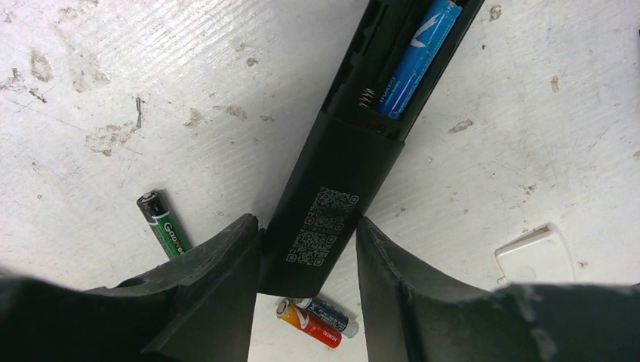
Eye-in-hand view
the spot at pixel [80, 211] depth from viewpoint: 6 inches
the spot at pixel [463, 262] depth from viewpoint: 7 inches
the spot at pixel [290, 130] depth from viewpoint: 5 inches
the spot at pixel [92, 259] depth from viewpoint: 6 inches
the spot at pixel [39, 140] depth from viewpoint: 5 inches
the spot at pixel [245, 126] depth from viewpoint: 5 inches
